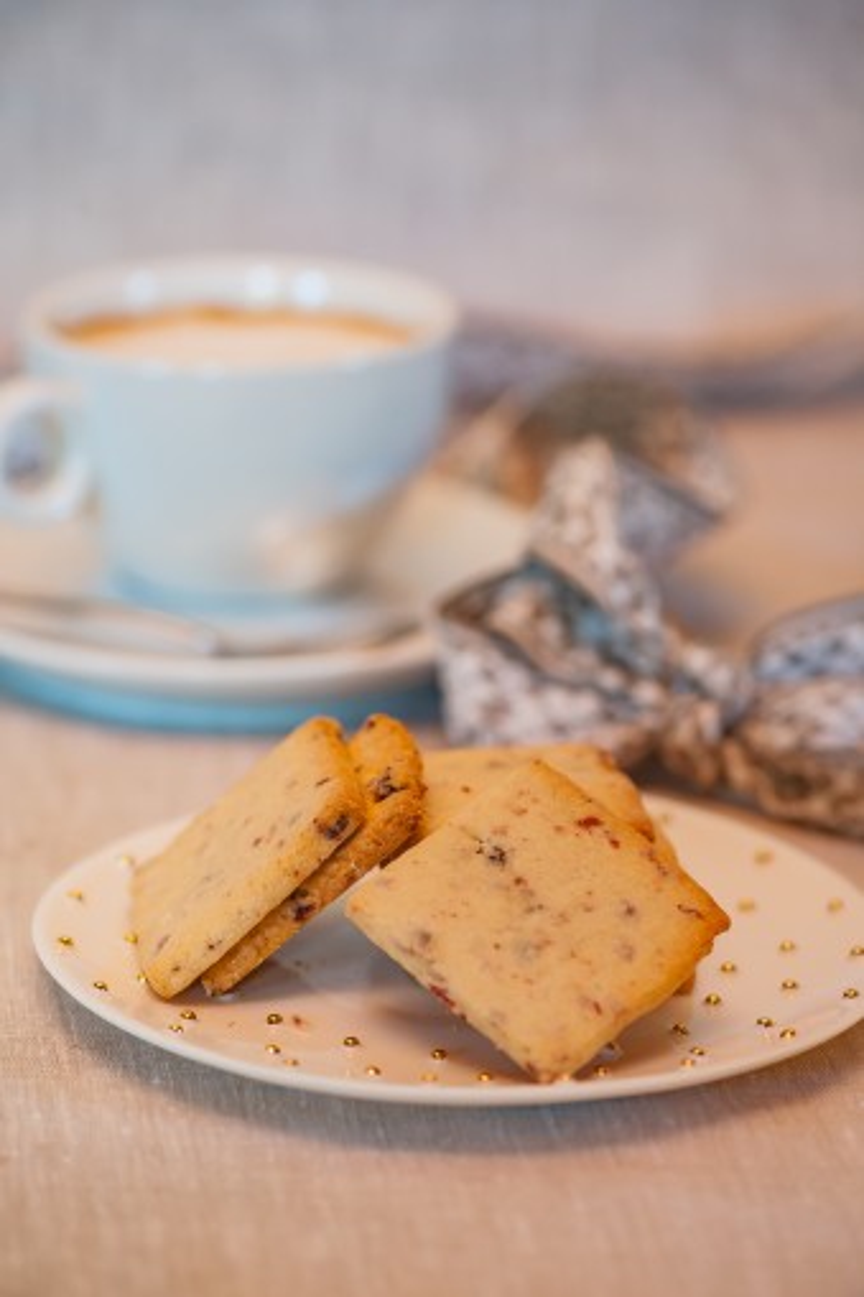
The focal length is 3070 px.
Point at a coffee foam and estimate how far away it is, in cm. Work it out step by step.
Position in the image: (235, 335)
Edges: (59, 335), (411, 335)
Span in pixels = 411 - 59 = 352 px
Actual span ≈ 9.0 cm
Distance = focal length * actual span / span in pixels = 3070 * 9.0 / 352 = 78.5 cm
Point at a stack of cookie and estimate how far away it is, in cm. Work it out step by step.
Position in the image: (444, 885)
Edges: (138, 870), (725, 921)
Span in pixels = sqrt((725 - 138)^2 + (921 - 870)^2) = 589 px
Actual span ≈ 10.2 cm
Distance = focal length * actual span / span in pixels = 3070 * 10.2 / 589 = 53.2 cm
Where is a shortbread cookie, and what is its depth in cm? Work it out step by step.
Position in the image: (541, 921)
Edges: (363, 885), (704, 951)
Span in pixels = sqrt((704 - 363)^2 + (951 - 885)^2) = 347 px
Actual span ≈ 5.9 cm
Distance = focal length * actual span / span in pixels = 3070 * 5.9 / 347 = 52.2 cm
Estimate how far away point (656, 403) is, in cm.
83.0
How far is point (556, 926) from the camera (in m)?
0.522
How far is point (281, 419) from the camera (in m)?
0.719
